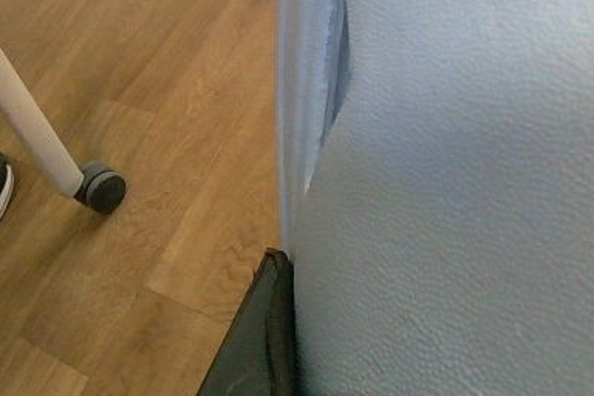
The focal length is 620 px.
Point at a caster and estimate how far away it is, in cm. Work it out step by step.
Position in the image: (101, 192)
Endpoints: (88, 206), (111, 170)
Span in pixels = sqrt((111 - 88)^2 + (206 - 170)^2) = 43 px
True span: about 4.7 cm
Depth = focal length * true span / span in pixels = 620 * 4.7 / 43 = 67.8 cm
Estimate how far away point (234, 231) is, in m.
0.652
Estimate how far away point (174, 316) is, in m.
0.624
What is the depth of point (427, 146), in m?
0.062
